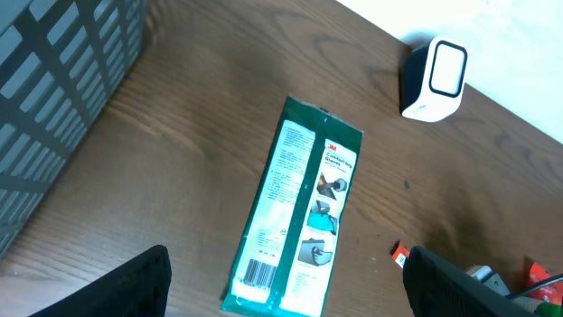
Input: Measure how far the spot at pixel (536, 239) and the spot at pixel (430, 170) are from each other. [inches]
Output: 11.8 in
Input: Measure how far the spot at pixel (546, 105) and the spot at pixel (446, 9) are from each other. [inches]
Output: 13.3 in
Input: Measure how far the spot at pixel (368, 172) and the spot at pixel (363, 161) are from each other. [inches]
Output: 0.8 in
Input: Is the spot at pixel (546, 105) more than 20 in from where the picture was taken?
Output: yes
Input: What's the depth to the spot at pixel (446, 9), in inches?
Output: 18.6 in
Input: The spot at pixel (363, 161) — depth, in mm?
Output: 470 mm
